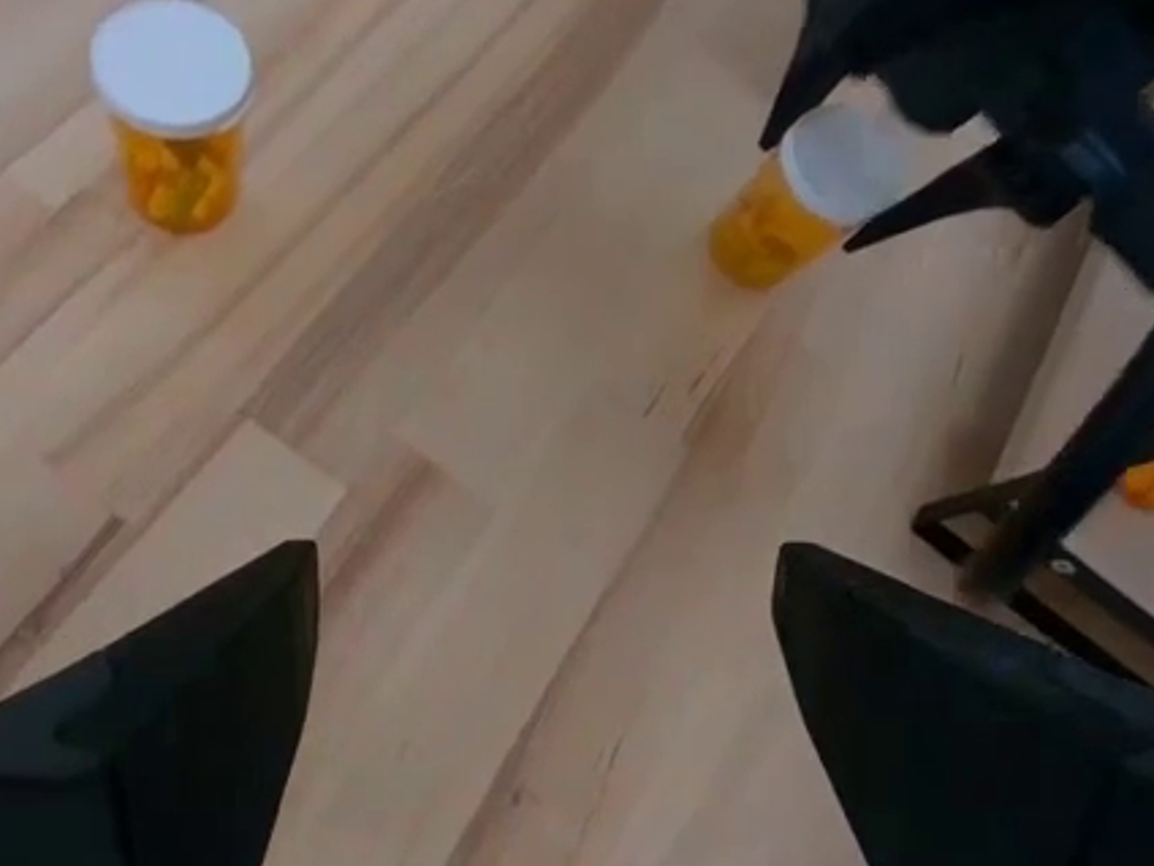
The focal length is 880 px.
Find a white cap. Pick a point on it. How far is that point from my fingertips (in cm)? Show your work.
Where the fingertips would meet: at (562, 590), depth ≈ 11.0 cm
White cap: at (169, 58), depth ≈ 25.7 cm
Ahead = object depth - fingertip depth = 25.7 - 11.0 = 14.7 cm
Right of the fingertips ≈ -10.2 cm
Down from the fingertips ≈ -13.0 cm
Straight-line distance = √(ahead² + right² + down²) = √(14.7² + (-10.2)² + (-13.0)²) = 22.1 cm
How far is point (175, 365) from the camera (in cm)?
29.7
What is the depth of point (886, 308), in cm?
38.6
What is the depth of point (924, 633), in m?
0.079
